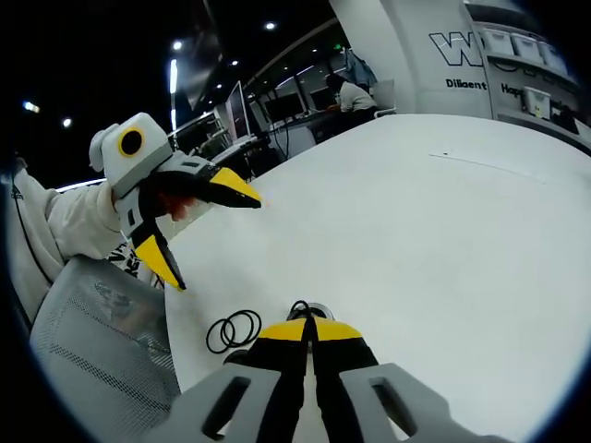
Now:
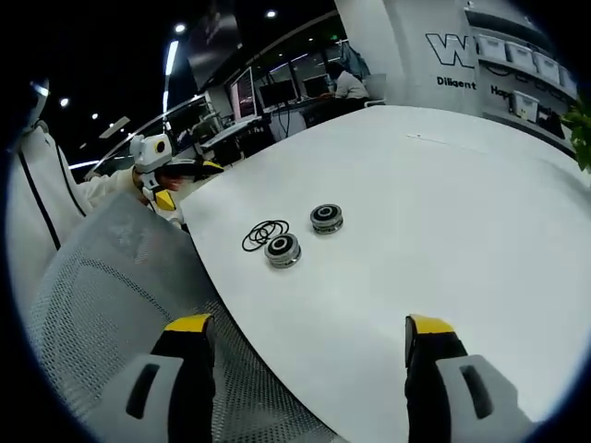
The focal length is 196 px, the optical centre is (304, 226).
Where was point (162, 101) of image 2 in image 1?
[170, 119]
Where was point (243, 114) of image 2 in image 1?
[239, 135]
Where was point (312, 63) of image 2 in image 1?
[318, 75]
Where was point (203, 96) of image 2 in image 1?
[212, 113]
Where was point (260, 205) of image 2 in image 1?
[234, 274]
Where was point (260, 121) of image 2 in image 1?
[255, 142]
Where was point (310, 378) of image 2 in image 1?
out of view
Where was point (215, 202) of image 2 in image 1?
[193, 255]
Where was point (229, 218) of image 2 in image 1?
[199, 287]
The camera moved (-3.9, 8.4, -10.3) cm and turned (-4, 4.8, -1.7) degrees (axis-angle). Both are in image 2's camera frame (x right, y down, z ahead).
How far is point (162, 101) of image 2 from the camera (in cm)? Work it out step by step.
In image 1: (170, 119)
Lens distortion: too large to triangulate
Depth ≈ 311.4 cm
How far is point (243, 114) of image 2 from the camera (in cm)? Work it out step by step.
In image 1: (239, 135)
Lens distortion: too large to triangulate
Depth ≈ 80.8 cm
